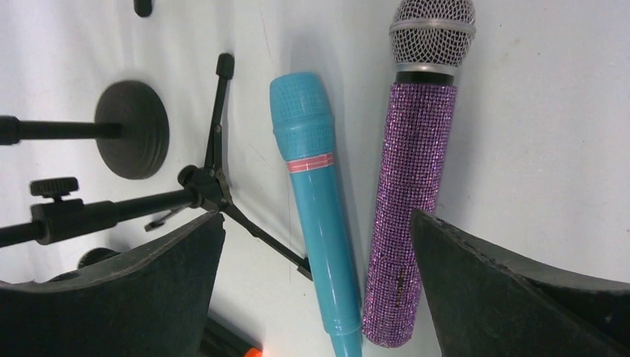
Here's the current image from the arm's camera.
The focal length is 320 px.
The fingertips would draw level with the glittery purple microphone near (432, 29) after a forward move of 95 mm.
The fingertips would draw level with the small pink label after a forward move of 74 mm.
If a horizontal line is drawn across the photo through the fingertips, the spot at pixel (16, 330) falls below it.
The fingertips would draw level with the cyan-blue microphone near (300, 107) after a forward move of 99 mm.
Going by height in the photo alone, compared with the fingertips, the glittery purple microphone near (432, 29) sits higher.
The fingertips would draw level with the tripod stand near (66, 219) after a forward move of 14 mm.
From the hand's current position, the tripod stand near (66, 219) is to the left.
